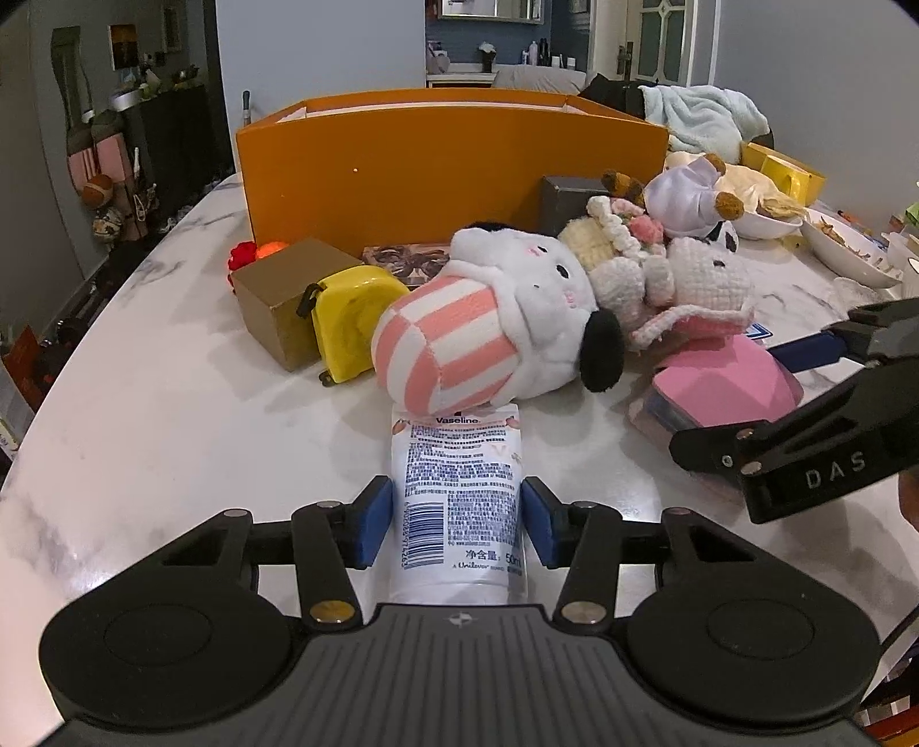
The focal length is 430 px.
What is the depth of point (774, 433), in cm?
11.7
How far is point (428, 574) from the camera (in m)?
0.11
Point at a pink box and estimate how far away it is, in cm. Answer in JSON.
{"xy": [724, 391], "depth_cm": 16.2}
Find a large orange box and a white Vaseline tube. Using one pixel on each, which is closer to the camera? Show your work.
Large orange box: pixel (448, 167), depth ~ 23.7 cm
White Vaseline tube: pixel (460, 500), depth ~ 12.6 cm
Compare the depths: 12.6 < 23.7
Answer: white Vaseline tube
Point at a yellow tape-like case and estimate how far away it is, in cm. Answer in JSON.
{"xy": [351, 322], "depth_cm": 18.3}
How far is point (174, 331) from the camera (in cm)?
23.6
